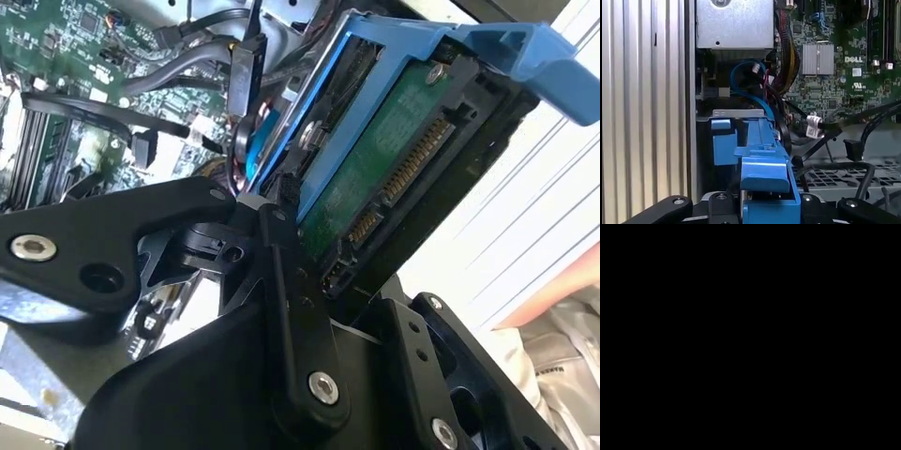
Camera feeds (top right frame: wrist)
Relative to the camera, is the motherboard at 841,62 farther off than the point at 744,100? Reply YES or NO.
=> YES
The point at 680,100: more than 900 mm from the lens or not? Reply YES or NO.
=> NO
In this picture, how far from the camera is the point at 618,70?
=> 35.0 cm
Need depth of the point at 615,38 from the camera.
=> 34.7 cm
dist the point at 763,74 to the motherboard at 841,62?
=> 14.7 cm
